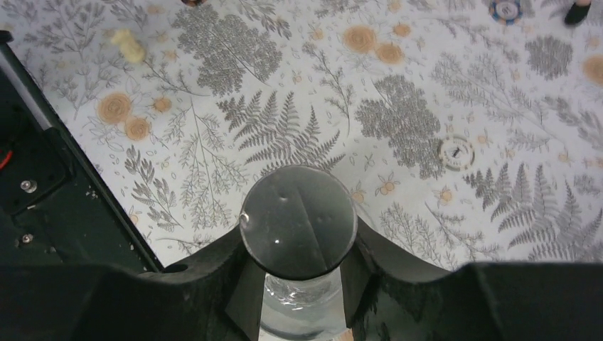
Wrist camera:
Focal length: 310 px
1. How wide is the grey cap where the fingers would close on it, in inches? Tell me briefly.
1.3in wide.
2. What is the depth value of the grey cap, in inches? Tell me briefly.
Estimated at 3.5in.
